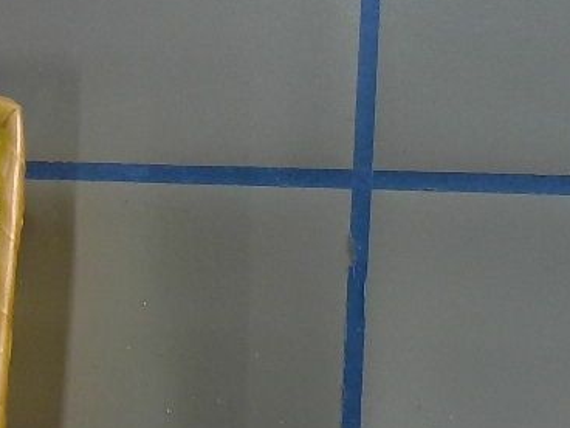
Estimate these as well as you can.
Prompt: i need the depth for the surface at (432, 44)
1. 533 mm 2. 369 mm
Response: 2

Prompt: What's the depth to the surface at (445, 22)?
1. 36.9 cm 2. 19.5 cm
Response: 1

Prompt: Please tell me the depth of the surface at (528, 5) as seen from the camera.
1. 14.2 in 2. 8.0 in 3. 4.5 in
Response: 1

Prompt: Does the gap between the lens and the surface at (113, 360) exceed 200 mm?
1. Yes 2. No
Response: 1

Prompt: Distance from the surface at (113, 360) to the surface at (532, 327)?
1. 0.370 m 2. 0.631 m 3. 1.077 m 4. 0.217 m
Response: 4

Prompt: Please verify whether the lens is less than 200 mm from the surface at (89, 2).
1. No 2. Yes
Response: 1

